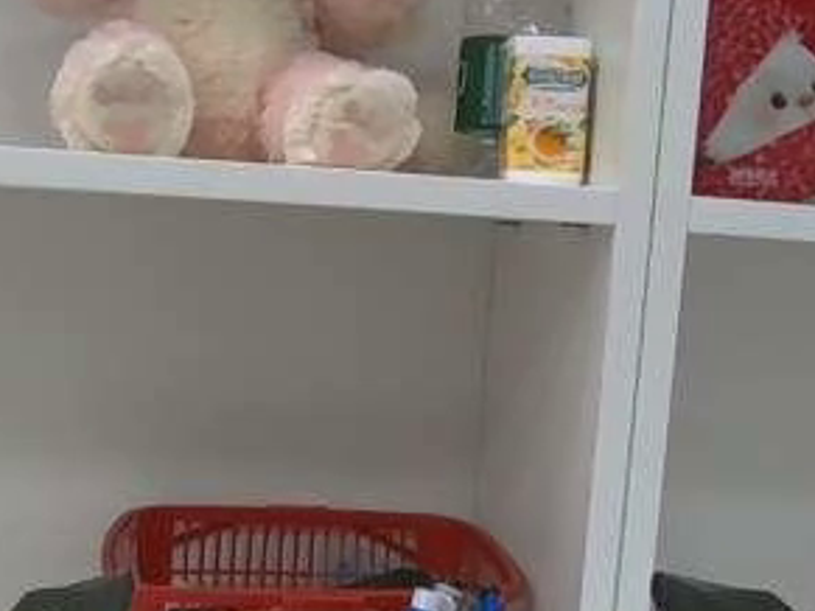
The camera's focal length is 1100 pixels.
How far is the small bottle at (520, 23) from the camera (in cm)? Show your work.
True size ≈ 5.4 cm
Edges: (467, 17), (561, 29)
Size in pixels = √((561 − 467)² + (29 − 17)²) = 95 px
Distance = focal length × true size ÷ size in pixels = 1100 × 5.4 ÷ 95 = 62.5 cm
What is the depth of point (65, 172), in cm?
51.0
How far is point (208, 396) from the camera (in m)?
0.770
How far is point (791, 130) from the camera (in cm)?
71.6
